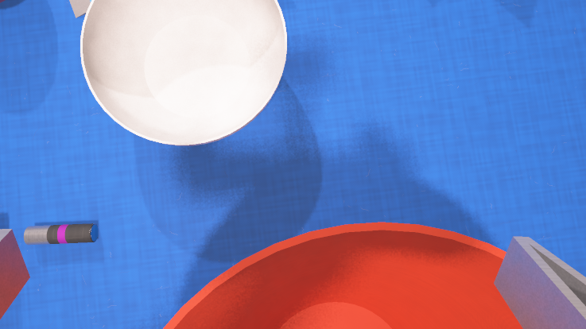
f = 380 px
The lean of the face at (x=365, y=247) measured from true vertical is 25°.
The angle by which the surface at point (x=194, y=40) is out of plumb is 90°.
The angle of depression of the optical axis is 85°.
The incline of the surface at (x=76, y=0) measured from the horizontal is 14°.
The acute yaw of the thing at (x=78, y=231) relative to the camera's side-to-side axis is 3°.
